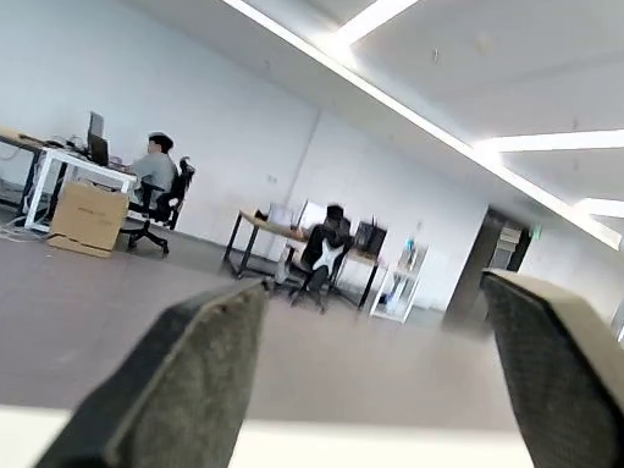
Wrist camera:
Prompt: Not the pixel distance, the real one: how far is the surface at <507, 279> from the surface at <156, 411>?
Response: 7.4 cm

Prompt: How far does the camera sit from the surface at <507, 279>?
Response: 8.0 cm

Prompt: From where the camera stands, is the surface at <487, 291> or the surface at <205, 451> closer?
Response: the surface at <205, 451>

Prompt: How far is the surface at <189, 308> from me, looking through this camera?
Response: 7.1 cm

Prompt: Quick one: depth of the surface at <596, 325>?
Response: 6.1 cm

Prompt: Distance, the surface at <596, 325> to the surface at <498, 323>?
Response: 2.3 cm

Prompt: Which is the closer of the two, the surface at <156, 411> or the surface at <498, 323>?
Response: the surface at <156, 411>

